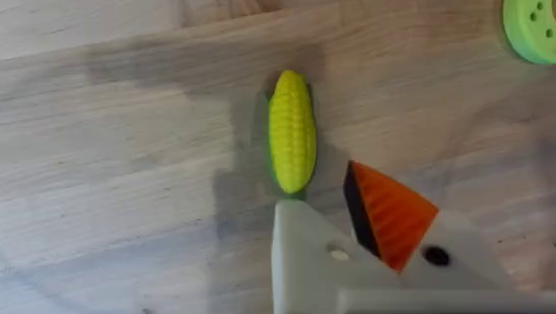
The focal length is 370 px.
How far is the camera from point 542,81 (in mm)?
319

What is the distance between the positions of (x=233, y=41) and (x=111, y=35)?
0.268 ft

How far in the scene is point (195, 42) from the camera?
0.26 m

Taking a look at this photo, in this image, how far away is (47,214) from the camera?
0.25 metres

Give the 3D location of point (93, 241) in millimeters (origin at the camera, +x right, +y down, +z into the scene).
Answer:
(-135, 62, 262)

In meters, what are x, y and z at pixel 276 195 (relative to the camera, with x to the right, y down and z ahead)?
(-0.001, 0.030, 0.286)

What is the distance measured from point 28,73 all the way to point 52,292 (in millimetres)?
157

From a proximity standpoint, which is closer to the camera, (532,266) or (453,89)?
(453,89)

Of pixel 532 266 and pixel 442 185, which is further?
pixel 532 266

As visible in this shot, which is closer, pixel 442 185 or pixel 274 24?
pixel 274 24

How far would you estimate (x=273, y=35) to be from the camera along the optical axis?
0.27 m

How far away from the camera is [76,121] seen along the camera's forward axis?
0.809 ft

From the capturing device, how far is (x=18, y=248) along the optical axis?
0.825 ft

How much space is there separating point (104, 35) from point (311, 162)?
0.16 meters

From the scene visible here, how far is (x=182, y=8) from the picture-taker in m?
0.25

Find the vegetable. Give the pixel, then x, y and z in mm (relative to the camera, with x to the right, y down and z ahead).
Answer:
(292, 129), at (10, -19, 250)

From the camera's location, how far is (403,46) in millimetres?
288
